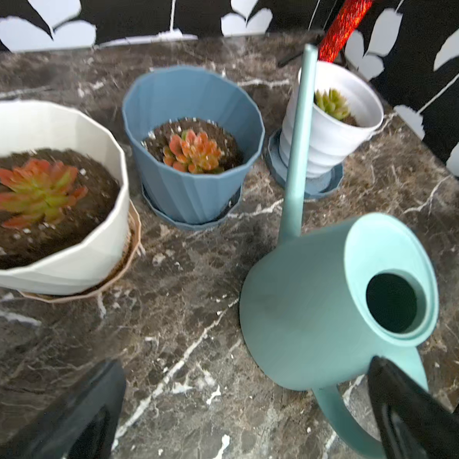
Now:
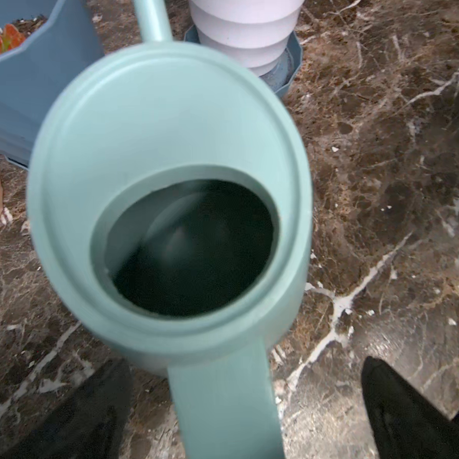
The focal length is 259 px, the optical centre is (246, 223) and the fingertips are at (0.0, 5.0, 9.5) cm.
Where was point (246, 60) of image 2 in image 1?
[314, 169]
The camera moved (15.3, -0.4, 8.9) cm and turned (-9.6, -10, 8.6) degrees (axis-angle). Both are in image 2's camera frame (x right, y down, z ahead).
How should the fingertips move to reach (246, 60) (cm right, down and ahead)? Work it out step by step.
In image 1: (314, 169)
Lens distortion: small
Without the rotation = (314, 169) rotated by (9.6, 10, -8.6) degrees = (357, 102)
Shift in x = 357 - 246 = 111 px
Pixels from centre = 357 - 246 = 111 px
Depth = (focal length * move right - pixels from centre * move ahead) / shift = (259 * 15.3 - 111 * 8.9) / 111 = (3962.7 - 987.9) / 111 = 2974.8 / 111 = 26.8 cm
Right of the camera ~ 0.0 cm
Down from the camera ~ -15.8 cm
From the fingertips = (right, down, depth) - fingertips = (0.0, -15.8, 26.8) - (0.0, 5.0, 9.5) = (0.0, -20.8, 17.3) cm
Between the fingers? no
